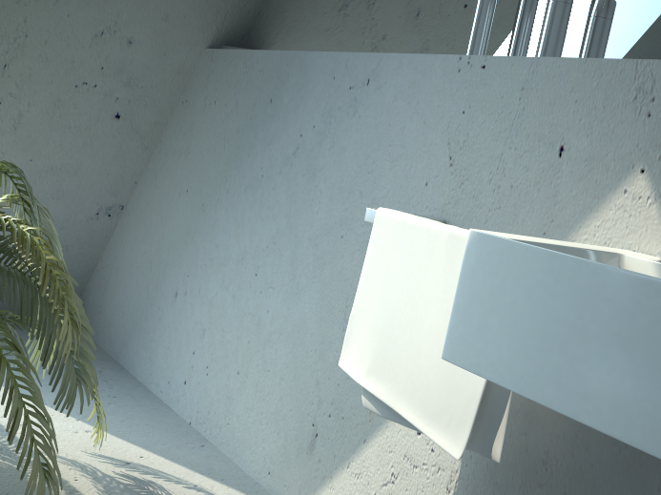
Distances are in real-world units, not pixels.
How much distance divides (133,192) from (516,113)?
75.8 inches

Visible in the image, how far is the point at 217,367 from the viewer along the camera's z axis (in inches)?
104

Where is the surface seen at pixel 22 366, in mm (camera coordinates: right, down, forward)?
(-650, 252, 1755)

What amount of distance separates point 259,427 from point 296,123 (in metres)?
0.88

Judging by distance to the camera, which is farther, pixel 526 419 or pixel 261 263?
pixel 261 263

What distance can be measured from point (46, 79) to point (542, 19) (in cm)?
165

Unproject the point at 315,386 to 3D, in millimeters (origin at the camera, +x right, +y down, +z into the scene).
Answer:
(-41, 368, 2225)

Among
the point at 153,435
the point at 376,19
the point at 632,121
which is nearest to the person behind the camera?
the point at 632,121

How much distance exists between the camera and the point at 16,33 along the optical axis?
2.59 meters

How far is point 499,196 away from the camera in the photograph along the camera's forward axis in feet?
5.80

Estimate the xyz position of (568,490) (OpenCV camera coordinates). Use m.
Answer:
(0.44, 0.45, 1.57)

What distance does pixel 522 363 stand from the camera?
3.84 feet

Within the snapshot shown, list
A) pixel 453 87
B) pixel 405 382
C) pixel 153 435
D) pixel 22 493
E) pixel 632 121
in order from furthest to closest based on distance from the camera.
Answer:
1. pixel 153 435
2. pixel 22 493
3. pixel 453 87
4. pixel 405 382
5. pixel 632 121

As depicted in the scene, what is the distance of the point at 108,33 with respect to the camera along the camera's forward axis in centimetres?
271

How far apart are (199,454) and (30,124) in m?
1.27

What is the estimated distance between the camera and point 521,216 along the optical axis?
1717 mm

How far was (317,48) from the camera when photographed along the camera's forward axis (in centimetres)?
257

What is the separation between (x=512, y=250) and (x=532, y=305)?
86mm

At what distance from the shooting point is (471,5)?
2.05 m

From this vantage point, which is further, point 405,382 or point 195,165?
point 195,165

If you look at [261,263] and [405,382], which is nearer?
[405,382]

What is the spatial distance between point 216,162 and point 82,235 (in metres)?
0.90

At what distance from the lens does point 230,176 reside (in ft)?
8.81
